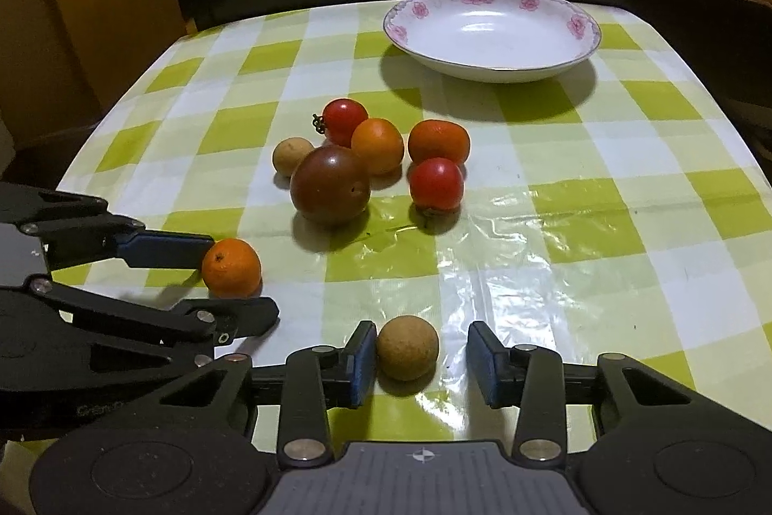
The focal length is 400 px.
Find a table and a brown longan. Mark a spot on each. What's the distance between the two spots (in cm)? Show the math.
Table: at (612, 231), depth ≈ 19.9 cm
Brown longan: at (407, 347), depth ≈ 14.8 cm
Gap in the image plane ≈ 11.5 cm
Depth gap = 19.9 - 14.8 = 5.1 cm
Distance = sqrt(gap in the image plane^2 + depth gap^2) = sqrt(11.5^2 + 5.1^2) = 12.6 cm
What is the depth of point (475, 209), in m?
0.214
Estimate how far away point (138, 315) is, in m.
0.102
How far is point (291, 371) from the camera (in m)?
0.083
